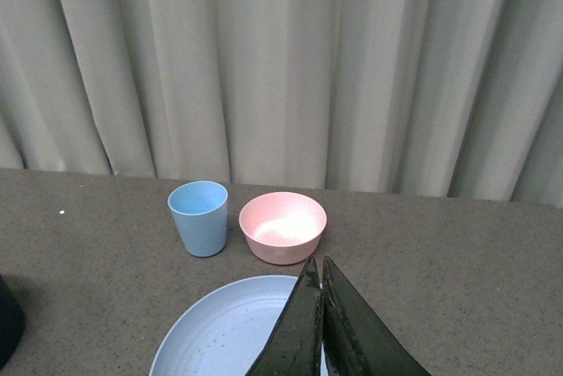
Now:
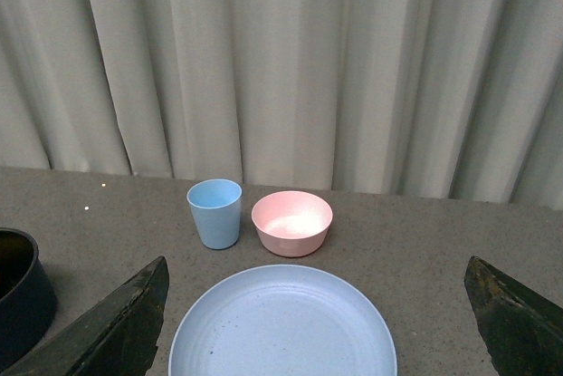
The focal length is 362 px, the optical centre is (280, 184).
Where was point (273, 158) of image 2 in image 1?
[263, 155]
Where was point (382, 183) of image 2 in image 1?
[378, 181]
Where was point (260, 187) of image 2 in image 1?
[249, 186]
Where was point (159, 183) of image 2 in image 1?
[141, 183]
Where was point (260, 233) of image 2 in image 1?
[248, 239]
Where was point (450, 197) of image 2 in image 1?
[449, 194]
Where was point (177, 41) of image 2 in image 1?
[156, 30]
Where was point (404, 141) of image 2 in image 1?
[401, 137]
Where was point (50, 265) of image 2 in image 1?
[19, 278]
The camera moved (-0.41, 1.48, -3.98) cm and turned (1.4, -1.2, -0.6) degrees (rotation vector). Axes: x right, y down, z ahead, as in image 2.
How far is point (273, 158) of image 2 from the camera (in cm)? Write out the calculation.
In image 1: (263, 155)
Lens distortion: small
Without the rotation = (263, 155) rotated by (-1.4, 1.2, 0.6) degrees = (271, 164)
Parallax in y = 164 − 158 = 6 px, too small to triangulate
Depth by eye ≈ 66.5 cm
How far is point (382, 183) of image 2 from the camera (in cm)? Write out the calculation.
In image 1: (378, 181)
Lens distortion: small
Without the rotation = (378, 181) rotated by (-1.4, 1.2, 0.6) degrees = (386, 191)
Parallax in y = 191 − 183 = 8 px, too small to triangulate
Depth by eye ≈ 66.5 cm
